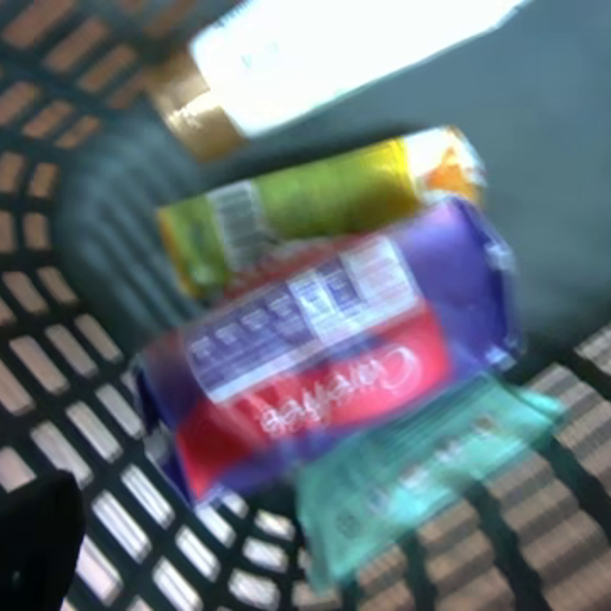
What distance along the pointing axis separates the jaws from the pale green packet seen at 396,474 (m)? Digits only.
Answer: 0.116
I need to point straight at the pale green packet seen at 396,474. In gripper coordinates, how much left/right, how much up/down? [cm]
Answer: 1.6 to the right / 10.1 down
